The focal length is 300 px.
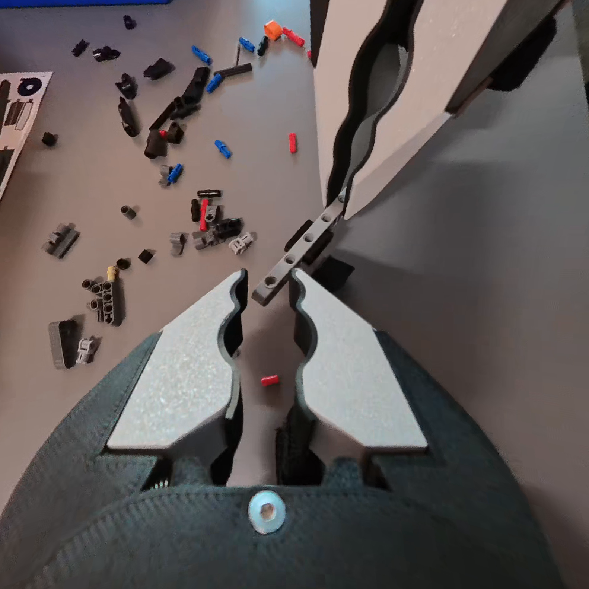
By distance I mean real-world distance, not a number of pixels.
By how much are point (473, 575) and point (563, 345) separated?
0.561ft

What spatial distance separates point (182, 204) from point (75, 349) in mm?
124

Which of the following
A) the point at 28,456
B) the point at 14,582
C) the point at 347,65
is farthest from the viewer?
the point at 28,456

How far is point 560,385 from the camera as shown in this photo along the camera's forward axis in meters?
0.16

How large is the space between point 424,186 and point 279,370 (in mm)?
150

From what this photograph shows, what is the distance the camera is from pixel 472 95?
118 millimetres

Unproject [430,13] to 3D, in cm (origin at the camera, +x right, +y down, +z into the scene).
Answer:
(4.6, -9.7, 11.1)

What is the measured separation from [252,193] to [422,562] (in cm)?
20.9

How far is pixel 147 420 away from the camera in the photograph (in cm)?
6.4

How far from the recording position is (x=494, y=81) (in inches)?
5.33

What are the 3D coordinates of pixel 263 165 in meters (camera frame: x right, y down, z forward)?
(-0.025, -0.093, 0.221)

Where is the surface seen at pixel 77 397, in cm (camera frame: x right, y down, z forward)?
(-14.0, 6.6, 17.8)

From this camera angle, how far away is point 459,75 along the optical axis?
115mm

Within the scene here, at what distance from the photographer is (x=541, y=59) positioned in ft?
0.75

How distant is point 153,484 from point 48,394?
0.18 metres

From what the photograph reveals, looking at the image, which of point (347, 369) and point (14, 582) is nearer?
point (14, 582)

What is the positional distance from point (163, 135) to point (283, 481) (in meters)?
0.26

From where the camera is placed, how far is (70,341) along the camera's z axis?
18.9 cm

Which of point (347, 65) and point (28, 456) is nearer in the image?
point (347, 65)

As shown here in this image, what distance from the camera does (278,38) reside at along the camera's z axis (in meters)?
0.26

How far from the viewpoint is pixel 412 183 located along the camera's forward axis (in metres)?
0.21

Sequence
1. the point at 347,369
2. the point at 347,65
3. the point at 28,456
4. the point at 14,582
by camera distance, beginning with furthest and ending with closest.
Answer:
the point at 28,456, the point at 347,65, the point at 347,369, the point at 14,582
